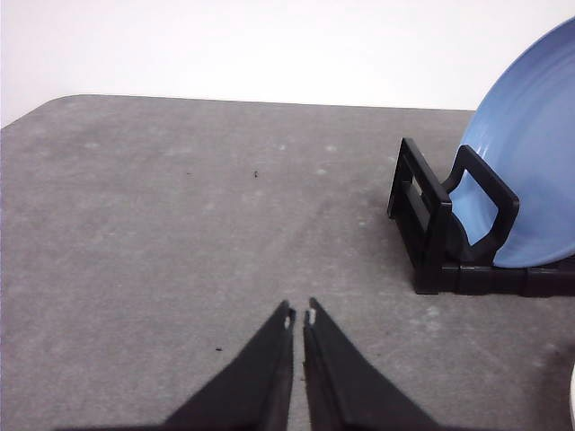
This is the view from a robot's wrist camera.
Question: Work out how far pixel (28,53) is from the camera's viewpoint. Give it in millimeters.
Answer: That's 690mm.

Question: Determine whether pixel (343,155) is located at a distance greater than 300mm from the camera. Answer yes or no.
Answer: yes

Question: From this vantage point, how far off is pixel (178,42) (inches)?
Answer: Pixel (178,42) sits about 26.6in away.

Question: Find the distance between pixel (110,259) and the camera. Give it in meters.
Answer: I'd say 0.330m.

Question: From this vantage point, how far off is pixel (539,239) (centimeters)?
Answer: It's roughly 30.7cm from the lens.

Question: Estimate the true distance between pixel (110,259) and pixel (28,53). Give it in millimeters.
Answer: My estimate is 564mm.

